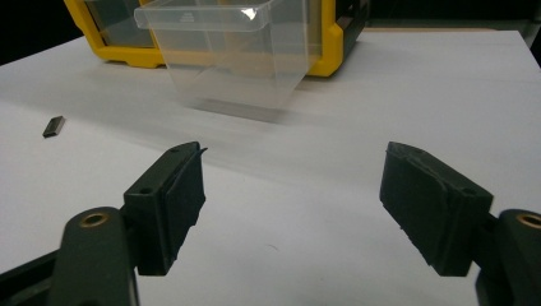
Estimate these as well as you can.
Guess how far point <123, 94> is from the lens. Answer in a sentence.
It's roughly 337 mm from the lens.

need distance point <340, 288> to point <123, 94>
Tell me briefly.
Straight line: 325 mm.

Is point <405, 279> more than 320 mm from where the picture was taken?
Nope

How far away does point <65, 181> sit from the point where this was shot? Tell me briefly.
Close to 217 mm.

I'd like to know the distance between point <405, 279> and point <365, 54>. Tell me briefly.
Estimated: 293 mm.

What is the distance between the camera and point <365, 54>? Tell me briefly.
Roughly 351 mm.

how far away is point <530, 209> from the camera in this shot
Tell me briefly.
Roughly 156 mm.

